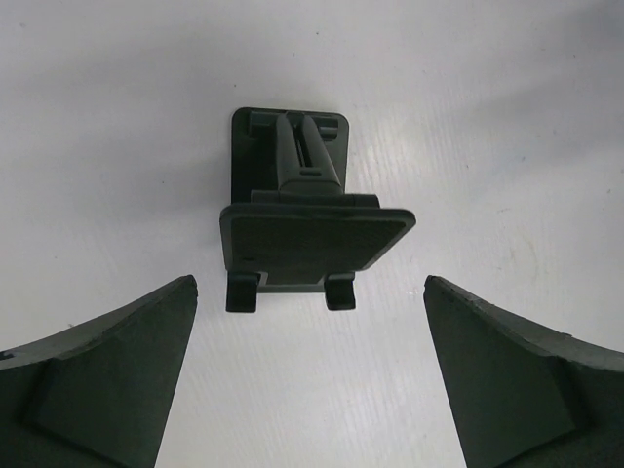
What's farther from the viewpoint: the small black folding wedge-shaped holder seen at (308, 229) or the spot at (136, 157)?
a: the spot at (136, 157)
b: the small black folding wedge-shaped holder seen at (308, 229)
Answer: a
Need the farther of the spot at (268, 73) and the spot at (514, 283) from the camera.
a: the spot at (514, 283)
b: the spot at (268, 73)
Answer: a
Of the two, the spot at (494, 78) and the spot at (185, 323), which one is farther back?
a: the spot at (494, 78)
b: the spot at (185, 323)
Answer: a
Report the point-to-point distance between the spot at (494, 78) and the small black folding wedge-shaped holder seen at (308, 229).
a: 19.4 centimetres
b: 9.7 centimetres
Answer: a
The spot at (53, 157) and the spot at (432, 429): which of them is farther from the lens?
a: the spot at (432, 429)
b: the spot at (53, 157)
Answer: a
